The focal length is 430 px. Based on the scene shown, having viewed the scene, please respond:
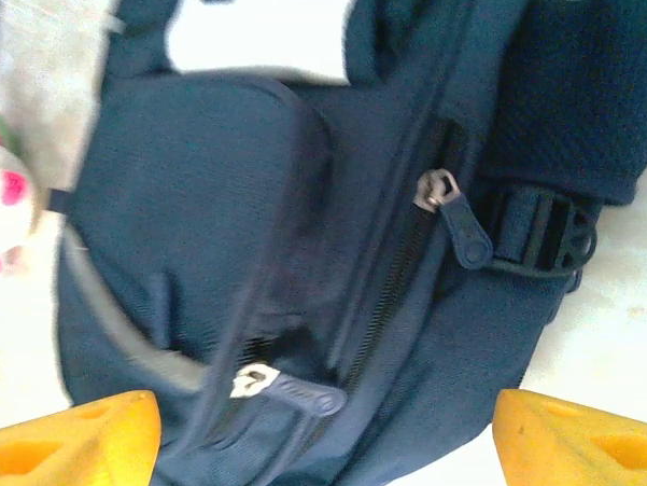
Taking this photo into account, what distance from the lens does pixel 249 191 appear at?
0.505 ft

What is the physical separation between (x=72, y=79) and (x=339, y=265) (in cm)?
46.6

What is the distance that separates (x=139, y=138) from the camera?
0.205 meters

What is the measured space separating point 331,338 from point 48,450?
0.095m

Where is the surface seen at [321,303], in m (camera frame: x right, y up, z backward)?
(-0.001, -0.022, -0.151)

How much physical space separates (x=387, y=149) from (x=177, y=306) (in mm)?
99

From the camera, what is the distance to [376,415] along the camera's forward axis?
16.5 cm

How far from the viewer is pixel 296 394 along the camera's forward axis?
0.473 ft

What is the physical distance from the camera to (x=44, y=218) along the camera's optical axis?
0.469m

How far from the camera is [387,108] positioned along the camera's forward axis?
0.152 metres

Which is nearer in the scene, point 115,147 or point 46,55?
point 115,147

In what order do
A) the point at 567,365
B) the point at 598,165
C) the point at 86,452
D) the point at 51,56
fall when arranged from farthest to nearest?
1. the point at 51,56
2. the point at 567,365
3. the point at 598,165
4. the point at 86,452

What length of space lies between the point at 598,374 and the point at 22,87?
67.3 cm

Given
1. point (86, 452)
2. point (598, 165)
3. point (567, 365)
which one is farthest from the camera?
point (567, 365)

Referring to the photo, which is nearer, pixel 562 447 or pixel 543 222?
pixel 562 447

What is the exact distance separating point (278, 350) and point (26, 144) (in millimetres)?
529

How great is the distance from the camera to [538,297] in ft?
0.499

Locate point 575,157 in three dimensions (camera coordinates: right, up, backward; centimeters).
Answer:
(8.8, 3.0, -14.8)

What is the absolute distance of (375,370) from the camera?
15.5 cm

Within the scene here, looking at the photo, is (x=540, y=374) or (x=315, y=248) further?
(x=540, y=374)

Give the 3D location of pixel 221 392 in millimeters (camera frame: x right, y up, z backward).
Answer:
(-36, -52, -146)

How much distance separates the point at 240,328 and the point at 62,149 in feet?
1.406

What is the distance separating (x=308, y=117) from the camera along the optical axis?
0.153 metres
